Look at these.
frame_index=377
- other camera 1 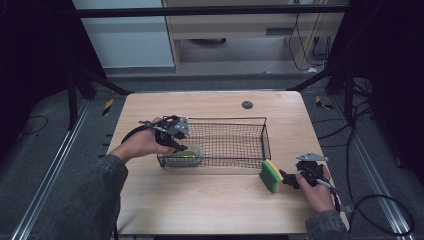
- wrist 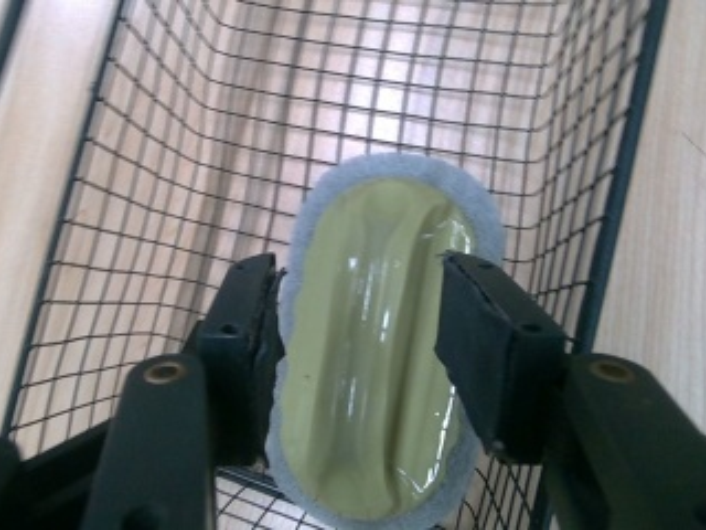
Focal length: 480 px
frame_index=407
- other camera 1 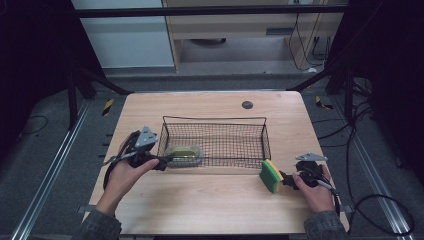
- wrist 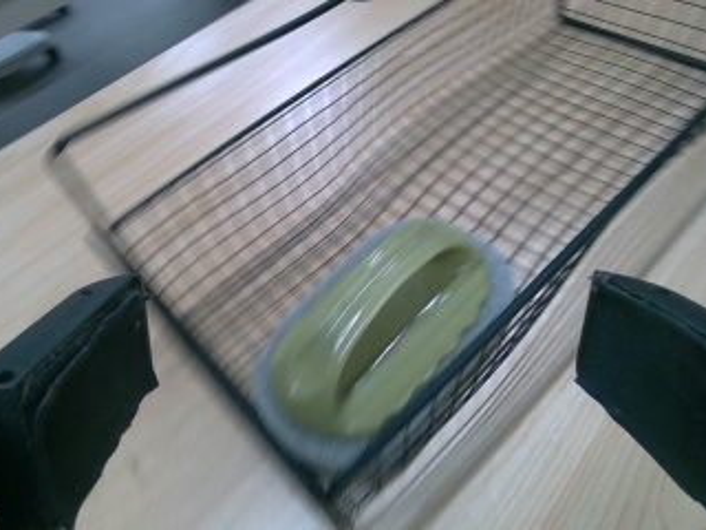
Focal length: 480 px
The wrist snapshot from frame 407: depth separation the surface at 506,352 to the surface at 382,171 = 0.077 metres.
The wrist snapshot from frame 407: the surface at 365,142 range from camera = 0.326 metres.
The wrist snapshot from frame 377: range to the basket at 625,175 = 0.110 metres.
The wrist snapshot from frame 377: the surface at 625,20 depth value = 0.195 metres.
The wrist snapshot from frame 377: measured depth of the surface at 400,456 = 0.154 metres.
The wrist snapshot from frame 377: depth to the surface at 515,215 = 0.194 metres.
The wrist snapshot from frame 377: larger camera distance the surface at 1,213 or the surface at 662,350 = The surface at 1,213.
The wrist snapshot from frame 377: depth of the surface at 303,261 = 0.174 metres.
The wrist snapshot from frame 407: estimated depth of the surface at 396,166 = 0.310 metres.
